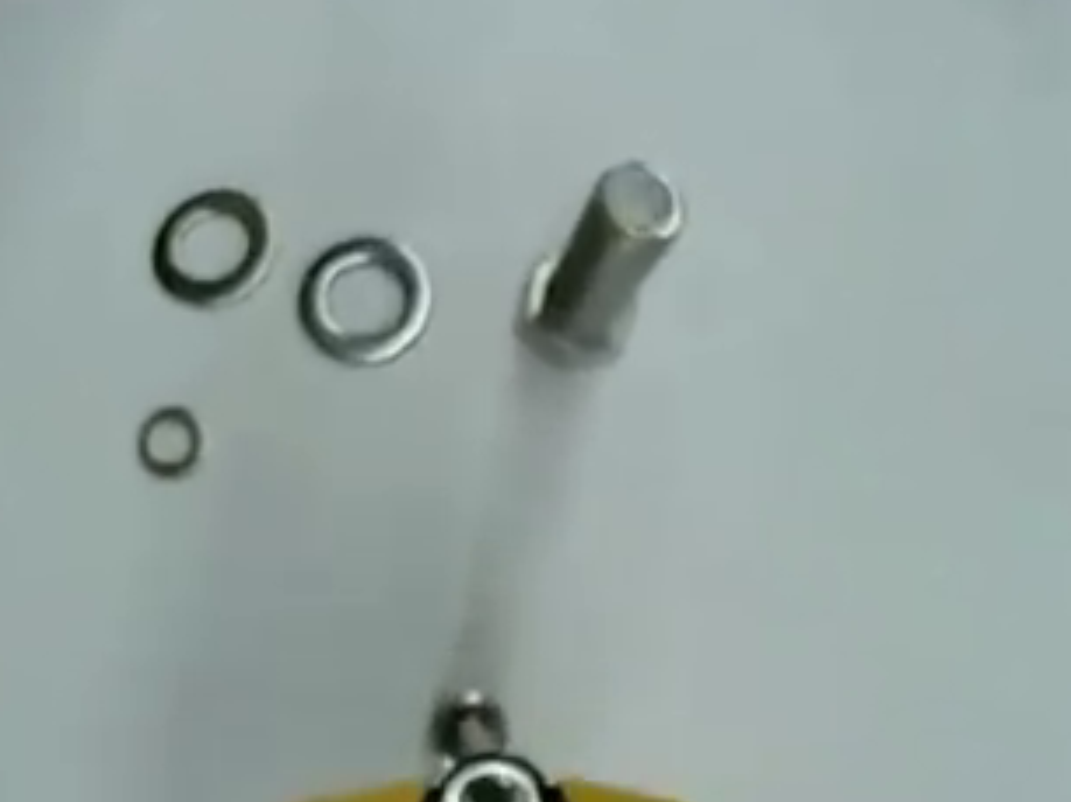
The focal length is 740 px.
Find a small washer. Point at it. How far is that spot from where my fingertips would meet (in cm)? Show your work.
Where the fingertips would meet: at (493, 799), depth ≈ 12.5 cm
Small washer: at (369, 348), depth ≈ 19.2 cm
Ahead = object depth − fingertip depth = 19.2 − 12.5 = 6.7 cm
Right of the fingertips ≈ -3.1 cm
Down from the fingertips ≈ -9.1 cm
Distance = √(ahead² + right² + down²) = √(6.7² + (-3.1)² + (-9.1)²) = 11.7 cm
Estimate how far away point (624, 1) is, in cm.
21.9
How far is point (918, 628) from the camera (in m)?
0.195
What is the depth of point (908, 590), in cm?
19.6
